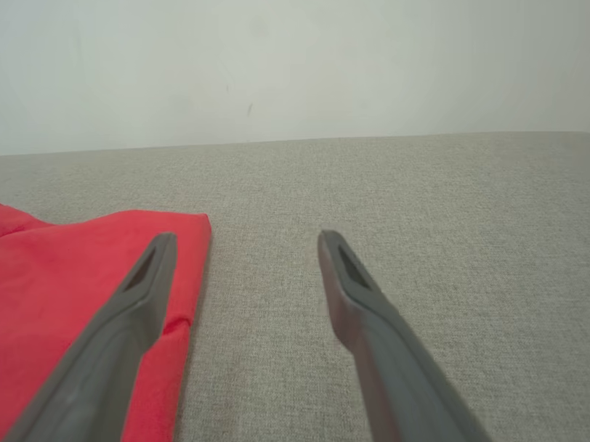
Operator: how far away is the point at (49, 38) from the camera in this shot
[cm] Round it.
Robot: ~54 centimetres.
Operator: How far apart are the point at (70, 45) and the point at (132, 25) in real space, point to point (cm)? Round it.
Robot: ~12 centimetres.
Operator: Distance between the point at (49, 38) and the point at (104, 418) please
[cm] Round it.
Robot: ~68 centimetres.
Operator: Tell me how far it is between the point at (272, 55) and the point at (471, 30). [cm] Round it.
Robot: ~28 centimetres.
